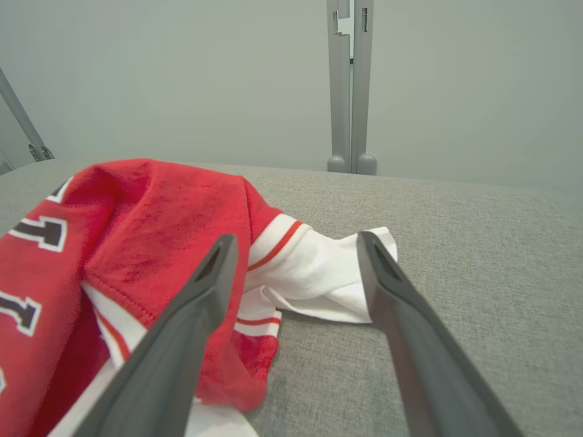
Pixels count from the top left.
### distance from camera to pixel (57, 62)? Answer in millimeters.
About 740 millimeters.

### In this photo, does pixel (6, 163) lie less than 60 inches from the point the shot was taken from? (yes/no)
Yes.

